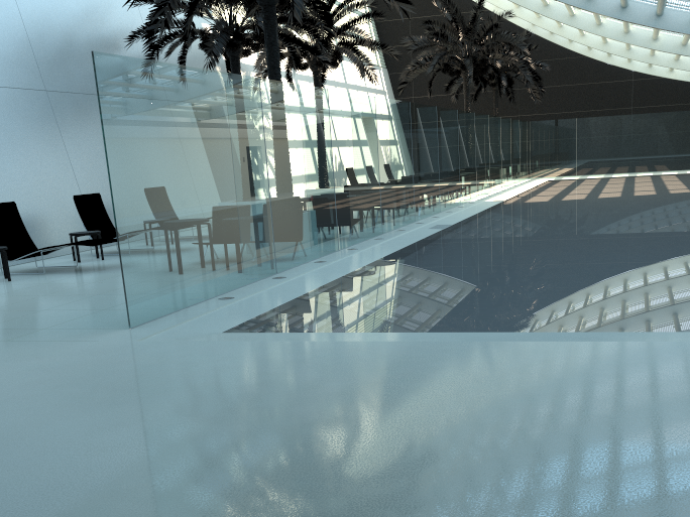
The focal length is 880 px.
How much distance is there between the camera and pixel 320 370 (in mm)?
6670

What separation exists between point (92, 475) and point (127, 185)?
16.2ft

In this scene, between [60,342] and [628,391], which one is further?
[60,342]

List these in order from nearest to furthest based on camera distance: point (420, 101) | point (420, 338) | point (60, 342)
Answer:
1. point (420, 338)
2. point (60, 342)
3. point (420, 101)

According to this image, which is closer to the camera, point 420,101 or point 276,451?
point 276,451

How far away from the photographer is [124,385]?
6603mm

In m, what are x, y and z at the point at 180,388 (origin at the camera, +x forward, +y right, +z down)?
(6.40, -1.21, 0.95)

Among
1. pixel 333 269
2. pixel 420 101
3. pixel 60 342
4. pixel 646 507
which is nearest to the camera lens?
pixel 646 507

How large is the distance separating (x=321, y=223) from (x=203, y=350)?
278 inches

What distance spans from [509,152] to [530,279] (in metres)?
26.1

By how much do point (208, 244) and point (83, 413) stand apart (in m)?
5.01

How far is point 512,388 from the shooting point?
5786 millimetres

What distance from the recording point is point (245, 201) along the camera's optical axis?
11821 millimetres

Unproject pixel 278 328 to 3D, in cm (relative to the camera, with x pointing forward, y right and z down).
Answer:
(878, -66, 70)

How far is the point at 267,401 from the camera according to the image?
5.87 meters

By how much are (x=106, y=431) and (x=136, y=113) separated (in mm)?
4750

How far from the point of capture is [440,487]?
410 cm

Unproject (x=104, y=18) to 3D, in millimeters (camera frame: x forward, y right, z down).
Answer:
(21862, -5582, -5477)

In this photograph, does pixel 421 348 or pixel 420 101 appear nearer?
pixel 421 348

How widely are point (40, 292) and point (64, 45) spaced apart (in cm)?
927

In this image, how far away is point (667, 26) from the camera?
24640mm

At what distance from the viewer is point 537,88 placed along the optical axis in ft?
133

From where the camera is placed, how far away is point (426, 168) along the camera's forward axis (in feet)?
71.9
